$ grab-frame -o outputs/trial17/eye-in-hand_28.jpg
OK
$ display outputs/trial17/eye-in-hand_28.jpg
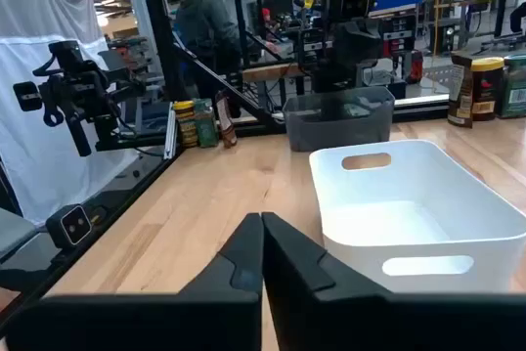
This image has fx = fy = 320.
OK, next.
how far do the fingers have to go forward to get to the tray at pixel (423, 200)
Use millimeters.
253
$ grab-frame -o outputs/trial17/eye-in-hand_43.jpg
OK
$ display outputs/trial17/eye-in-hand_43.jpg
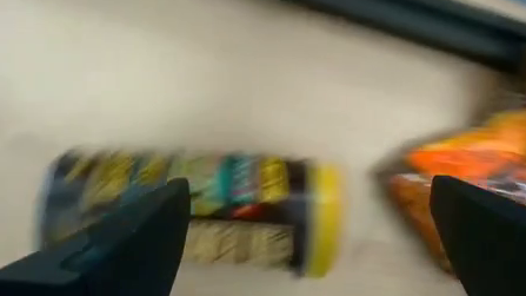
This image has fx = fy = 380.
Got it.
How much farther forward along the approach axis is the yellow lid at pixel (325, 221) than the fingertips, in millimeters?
40
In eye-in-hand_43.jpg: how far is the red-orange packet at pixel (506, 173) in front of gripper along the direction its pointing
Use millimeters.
58
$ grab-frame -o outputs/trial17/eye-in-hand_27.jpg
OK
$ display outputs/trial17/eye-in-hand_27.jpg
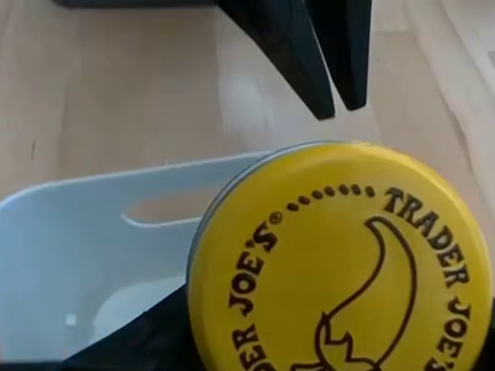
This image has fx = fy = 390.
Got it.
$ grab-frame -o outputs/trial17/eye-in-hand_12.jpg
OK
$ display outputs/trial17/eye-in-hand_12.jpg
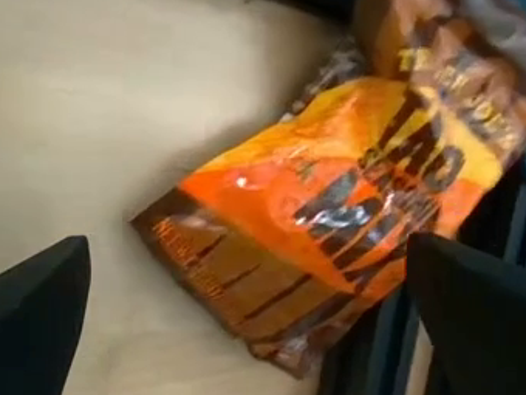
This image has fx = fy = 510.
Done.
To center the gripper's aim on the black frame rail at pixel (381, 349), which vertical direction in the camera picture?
down
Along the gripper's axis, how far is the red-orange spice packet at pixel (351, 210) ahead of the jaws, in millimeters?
30
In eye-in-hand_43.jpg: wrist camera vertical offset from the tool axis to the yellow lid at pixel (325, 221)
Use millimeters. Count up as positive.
-36
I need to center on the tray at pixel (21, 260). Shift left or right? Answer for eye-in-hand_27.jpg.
left
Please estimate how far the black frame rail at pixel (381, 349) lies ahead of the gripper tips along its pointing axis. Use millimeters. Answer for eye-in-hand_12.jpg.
45
